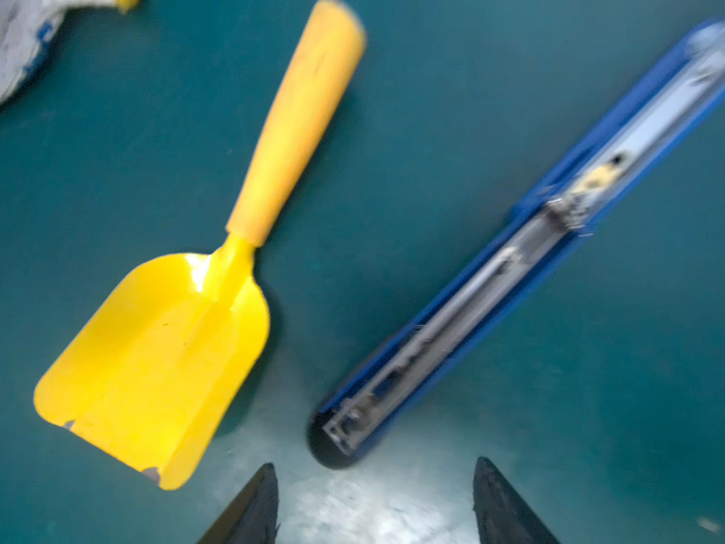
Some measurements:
Estimate the true distance between point (x=660, y=437) and point (x=104, y=142). Roughly is fine.
=> 307 mm
Depth of point (x=407, y=278) from the viewer? Roughly is fine.
=> 151 mm
What depth would a depth sensor at the camera report for point (x=104, y=142)? Roughly is fine.
=> 161 mm
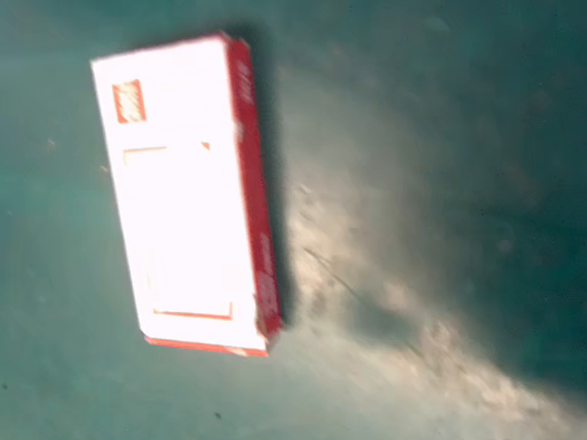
Estimate the true distance between point (x=306, y=272) and point (x=158, y=372). Roughly is fine.
=> 63 mm
Depth of point (x=432, y=391) from the viewer? Roughly is fine.
=> 126 mm
What depth would a depth sensor at the camera report for point (x=555, y=156)? Roughly is fine.
=> 104 mm
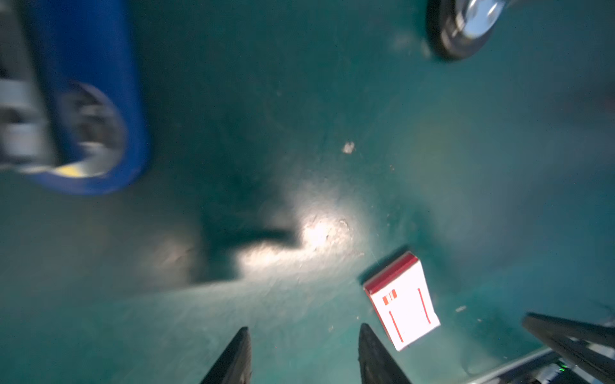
Estimate the true distance between point (x=85, y=218) and point (x=135, y=190). Roughly is fine.
=> 21 mm
Depth of point (x=315, y=99) from the viewer? Roughly is fine.
=> 98 mm
What depth would a depth sensor at the camera report for point (x=305, y=121)? Roughly is fine.
=> 100 mm
